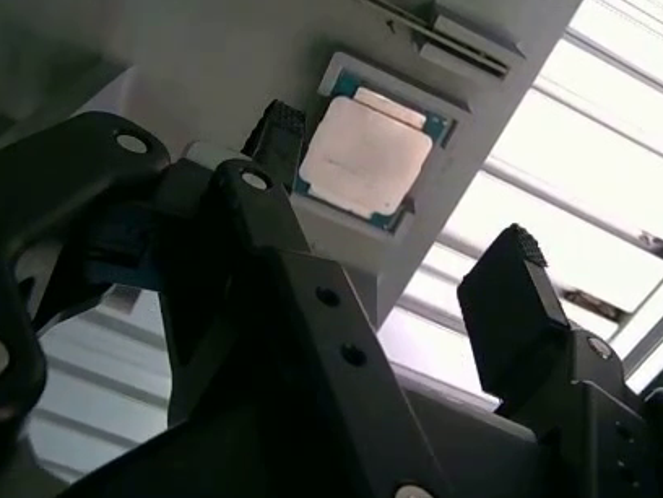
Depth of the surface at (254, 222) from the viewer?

100 millimeters

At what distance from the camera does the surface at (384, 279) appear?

295 millimeters

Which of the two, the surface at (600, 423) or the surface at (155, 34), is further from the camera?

the surface at (155, 34)

